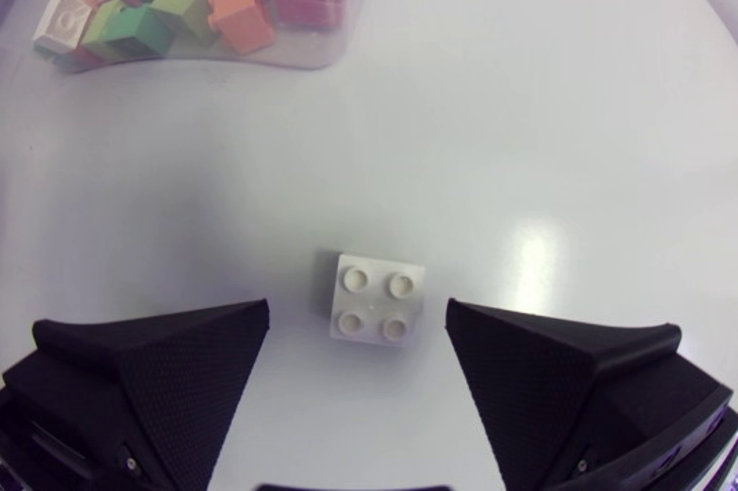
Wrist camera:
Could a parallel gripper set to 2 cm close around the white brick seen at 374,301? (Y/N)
N.
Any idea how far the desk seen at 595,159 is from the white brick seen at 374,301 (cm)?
13.4
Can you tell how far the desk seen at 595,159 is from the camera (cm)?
12.8
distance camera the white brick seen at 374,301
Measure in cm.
11.1
